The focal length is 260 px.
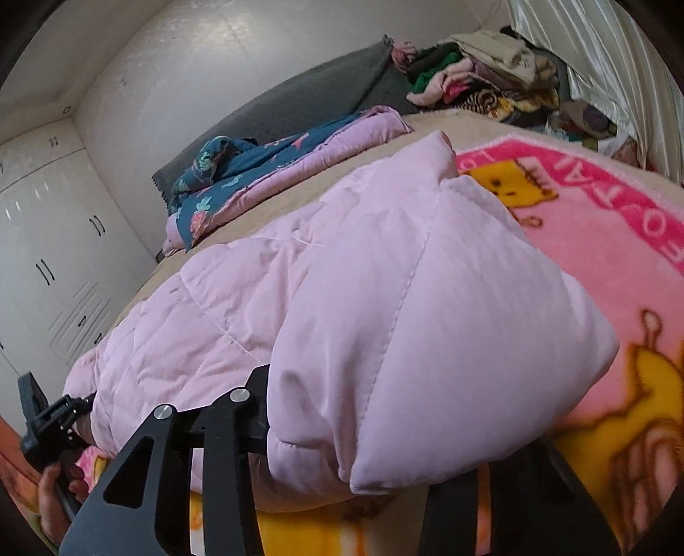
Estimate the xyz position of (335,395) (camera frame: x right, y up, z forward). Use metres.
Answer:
(-0.001, -0.029, 0.061)

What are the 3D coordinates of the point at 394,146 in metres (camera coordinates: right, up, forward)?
(0.194, 0.480, 0.840)

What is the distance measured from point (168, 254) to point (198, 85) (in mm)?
1444

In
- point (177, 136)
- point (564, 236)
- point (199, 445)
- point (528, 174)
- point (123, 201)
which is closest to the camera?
point (199, 445)

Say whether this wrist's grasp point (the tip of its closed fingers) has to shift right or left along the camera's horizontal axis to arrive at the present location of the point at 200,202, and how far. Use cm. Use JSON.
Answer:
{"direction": "left", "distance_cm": 71.1}

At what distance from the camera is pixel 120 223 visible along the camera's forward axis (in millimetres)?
2009

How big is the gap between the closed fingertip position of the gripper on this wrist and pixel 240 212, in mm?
1125

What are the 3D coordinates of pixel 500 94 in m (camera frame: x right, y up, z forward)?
(0.871, 1.007, 0.955)

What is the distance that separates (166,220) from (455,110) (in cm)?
259.2

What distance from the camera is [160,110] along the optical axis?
1.536 metres

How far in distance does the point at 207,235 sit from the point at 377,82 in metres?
1.477

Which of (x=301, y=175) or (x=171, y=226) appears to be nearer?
(x=301, y=175)

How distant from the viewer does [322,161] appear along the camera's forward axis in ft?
3.300

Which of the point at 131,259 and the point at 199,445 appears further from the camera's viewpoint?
the point at 131,259

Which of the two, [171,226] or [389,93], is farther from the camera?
[389,93]

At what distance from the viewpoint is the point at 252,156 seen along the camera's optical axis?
1234 mm

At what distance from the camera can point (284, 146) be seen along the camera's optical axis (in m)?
1.169

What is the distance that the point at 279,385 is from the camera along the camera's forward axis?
0.221ft

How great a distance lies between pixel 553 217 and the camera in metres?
0.211

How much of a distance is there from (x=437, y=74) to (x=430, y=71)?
0.290 feet

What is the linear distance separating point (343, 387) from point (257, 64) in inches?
90.29

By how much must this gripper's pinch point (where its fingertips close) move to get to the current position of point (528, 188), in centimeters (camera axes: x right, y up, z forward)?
(25.0, 15.9, 14.0)

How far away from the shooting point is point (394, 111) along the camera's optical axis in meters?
0.976

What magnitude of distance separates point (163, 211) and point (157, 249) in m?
0.498

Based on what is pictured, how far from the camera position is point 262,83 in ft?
5.098

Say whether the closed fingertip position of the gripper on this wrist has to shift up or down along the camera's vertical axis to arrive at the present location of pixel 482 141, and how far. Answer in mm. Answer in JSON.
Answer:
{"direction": "up", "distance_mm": 376}

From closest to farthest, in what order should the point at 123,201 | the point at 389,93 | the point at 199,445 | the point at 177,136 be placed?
the point at 199,445, the point at 389,93, the point at 177,136, the point at 123,201
